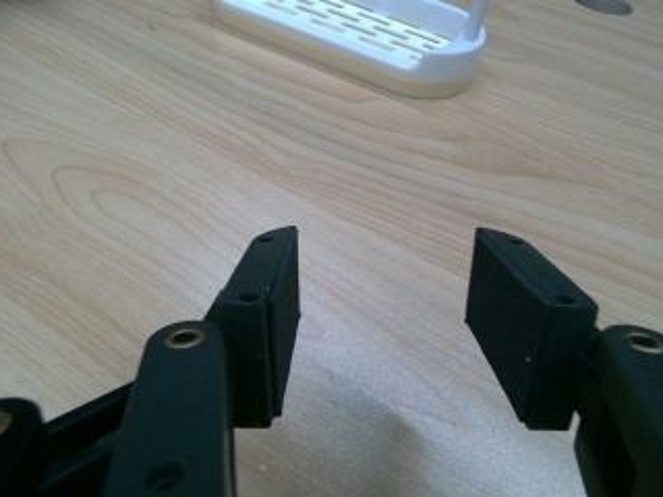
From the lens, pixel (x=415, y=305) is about 15.0 cm away.
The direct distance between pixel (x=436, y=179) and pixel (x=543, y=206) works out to 4.7 cm.
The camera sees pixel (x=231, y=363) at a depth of 7.4 cm.
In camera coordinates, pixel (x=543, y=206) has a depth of 18.7 cm.
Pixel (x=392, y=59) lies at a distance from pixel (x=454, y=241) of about 11.0 cm.
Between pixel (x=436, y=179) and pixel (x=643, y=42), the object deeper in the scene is pixel (x=643, y=42).
